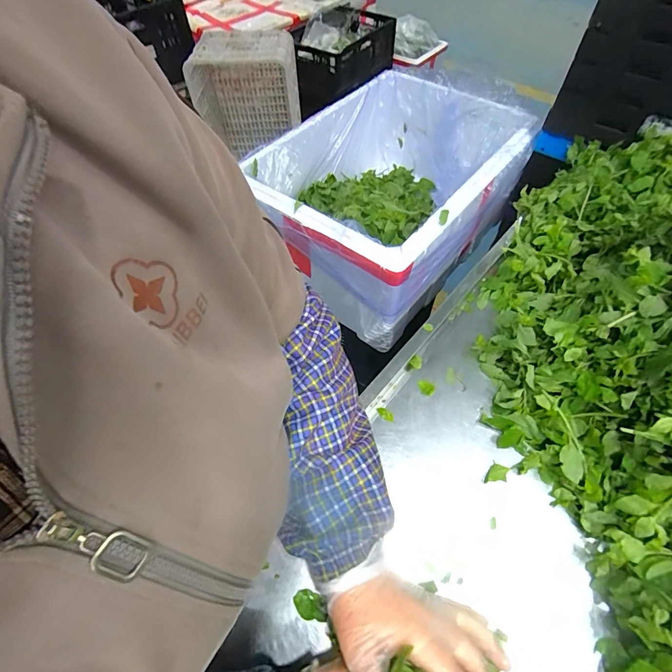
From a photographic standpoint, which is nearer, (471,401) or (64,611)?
(64,611)

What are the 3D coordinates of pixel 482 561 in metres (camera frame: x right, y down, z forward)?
(0.152, 0.234, 0.399)

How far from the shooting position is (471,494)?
1.412ft

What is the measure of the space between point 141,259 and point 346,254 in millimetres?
432

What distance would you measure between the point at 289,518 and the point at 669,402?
14.72 inches

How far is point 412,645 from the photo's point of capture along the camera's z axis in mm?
284

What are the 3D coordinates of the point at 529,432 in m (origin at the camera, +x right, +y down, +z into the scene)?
(0.226, 0.112, 0.449)

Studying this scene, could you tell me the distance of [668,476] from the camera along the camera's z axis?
355mm

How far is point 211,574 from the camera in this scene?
19.0 cm

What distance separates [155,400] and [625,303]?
0.469m

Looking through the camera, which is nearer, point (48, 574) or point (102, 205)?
point (48, 574)

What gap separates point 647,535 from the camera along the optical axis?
0.356 metres

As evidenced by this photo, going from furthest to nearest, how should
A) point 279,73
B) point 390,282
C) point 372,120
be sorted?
point 279,73, point 372,120, point 390,282

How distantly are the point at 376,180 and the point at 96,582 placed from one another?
90.3cm

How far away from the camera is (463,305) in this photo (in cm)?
56.1

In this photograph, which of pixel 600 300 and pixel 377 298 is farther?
pixel 377 298

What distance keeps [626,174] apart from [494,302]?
28.3 centimetres

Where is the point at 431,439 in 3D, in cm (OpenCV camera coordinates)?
(11.5, 12.4, 46.2)

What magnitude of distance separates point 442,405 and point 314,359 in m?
0.218

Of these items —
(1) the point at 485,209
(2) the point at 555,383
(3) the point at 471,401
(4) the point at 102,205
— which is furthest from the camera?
(1) the point at 485,209

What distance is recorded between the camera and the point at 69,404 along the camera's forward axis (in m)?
0.147

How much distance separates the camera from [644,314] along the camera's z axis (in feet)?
1.312

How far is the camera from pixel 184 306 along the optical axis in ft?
0.655
